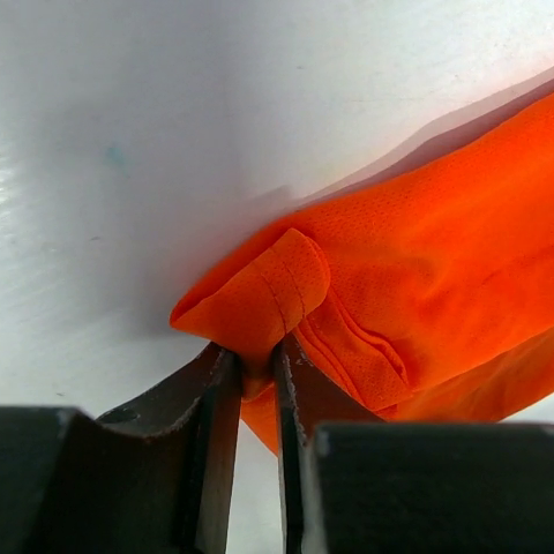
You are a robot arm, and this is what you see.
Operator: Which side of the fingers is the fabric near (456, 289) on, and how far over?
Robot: Maybe 2.8 inches to the right.
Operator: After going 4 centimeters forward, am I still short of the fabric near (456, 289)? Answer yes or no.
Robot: no
